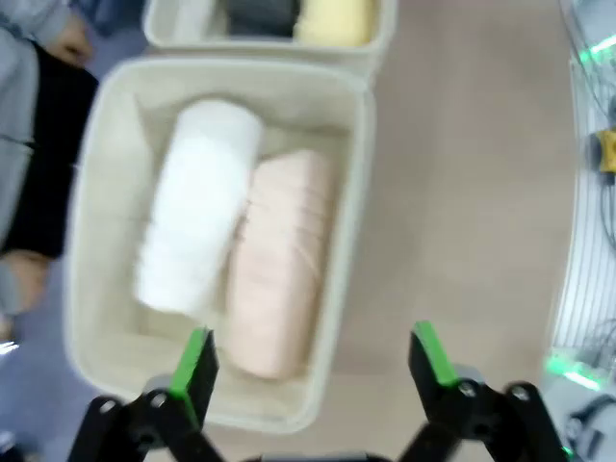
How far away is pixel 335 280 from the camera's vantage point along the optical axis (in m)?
0.247

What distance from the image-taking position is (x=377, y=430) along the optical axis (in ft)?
1.267

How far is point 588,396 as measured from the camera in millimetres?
436

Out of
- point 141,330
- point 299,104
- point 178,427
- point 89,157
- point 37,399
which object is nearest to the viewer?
point 178,427

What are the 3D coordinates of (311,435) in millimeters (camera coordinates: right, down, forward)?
(5, 247, 386)

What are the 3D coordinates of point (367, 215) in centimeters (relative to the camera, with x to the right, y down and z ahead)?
(6.5, -2.3, 38.0)

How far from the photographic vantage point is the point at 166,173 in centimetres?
31.0

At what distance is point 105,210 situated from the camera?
0.282 metres

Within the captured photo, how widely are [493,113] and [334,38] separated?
0.228 meters

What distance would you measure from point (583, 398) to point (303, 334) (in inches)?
21.86

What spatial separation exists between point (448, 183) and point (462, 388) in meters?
0.325

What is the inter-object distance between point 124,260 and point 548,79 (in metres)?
0.578

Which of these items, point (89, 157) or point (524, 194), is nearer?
point (89, 157)

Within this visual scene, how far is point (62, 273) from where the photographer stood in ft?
3.622

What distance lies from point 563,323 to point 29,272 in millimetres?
915

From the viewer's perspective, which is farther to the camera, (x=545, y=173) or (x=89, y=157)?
(x=545, y=173)

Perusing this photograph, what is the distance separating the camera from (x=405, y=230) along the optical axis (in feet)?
1.247

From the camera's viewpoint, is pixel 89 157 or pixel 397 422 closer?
pixel 89 157

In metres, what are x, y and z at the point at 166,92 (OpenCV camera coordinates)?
(-0.134, -0.136, 0.294)

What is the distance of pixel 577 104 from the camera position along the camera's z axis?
513mm

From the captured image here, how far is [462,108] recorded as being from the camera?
0.372 metres

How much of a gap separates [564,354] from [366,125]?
24.59 inches

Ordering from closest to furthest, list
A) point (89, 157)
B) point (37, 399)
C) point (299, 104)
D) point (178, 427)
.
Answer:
point (178, 427)
point (89, 157)
point (299, 104)
point (37, 399)
